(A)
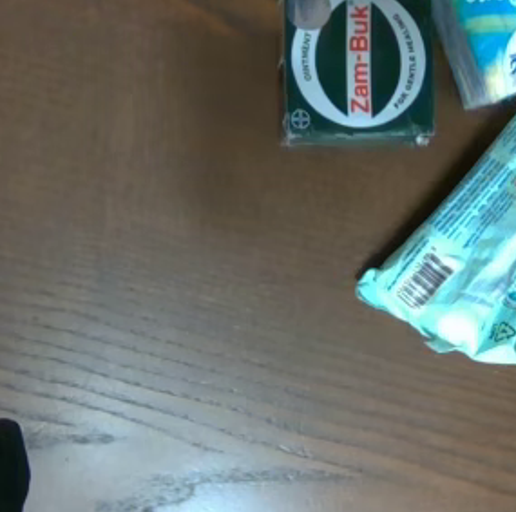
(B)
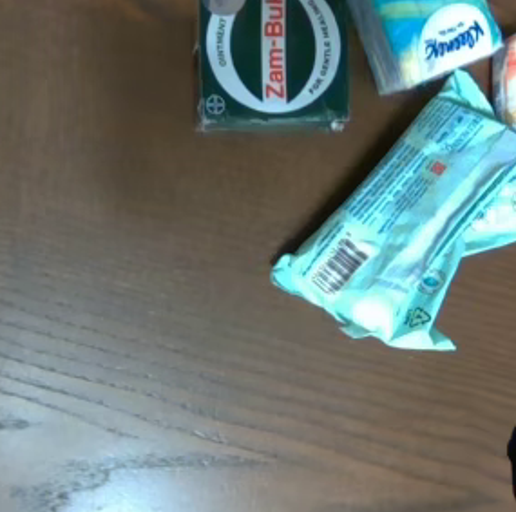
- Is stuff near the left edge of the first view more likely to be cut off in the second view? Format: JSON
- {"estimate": "yes"}
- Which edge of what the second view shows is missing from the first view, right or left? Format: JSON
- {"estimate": "right"}
